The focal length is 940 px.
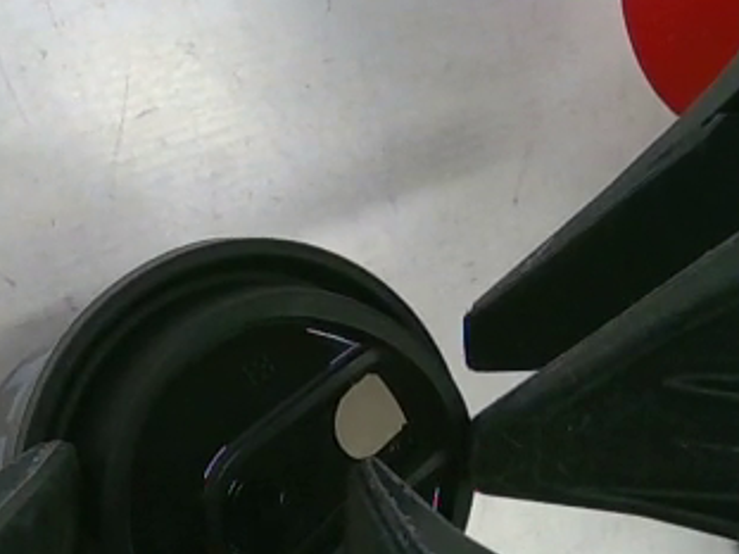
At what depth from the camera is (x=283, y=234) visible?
289 mm

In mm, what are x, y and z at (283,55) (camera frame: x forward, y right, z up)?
(295, -27, 68)

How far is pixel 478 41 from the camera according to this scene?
1.144ft

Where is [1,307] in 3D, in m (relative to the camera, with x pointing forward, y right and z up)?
(0.232, -0.095, -0.008)

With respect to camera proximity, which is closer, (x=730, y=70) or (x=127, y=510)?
(x=127, y=510)

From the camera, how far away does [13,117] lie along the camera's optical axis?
0.240m

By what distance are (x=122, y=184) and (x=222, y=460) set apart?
130 millimetres

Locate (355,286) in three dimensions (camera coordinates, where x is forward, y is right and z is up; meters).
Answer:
(0.176, -0.003, -0.002)

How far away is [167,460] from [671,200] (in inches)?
4.27

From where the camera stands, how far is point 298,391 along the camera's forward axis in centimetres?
15.7

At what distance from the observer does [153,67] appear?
0.267 metres

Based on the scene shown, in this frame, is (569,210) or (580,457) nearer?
(580,457)

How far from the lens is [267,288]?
15.7cm

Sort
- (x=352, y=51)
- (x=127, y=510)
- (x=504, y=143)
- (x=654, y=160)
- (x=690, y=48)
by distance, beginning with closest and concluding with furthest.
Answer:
1. (x=127, y=510)
2. (x=654, y=160)
3. (x=352, y=51)
4. (x=504, y=143)
5. (x=690, y=48)

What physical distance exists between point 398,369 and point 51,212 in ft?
0.410

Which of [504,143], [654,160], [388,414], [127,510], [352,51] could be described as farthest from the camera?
[504,143]

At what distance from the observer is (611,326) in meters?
0.153

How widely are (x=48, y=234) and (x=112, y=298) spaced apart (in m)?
0.101

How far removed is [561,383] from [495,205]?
0.649 feet

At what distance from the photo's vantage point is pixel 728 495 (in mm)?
154

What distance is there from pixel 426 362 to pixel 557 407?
0.023 meters

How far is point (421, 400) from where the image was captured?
16.5 centimetres

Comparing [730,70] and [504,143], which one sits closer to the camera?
[730,70]
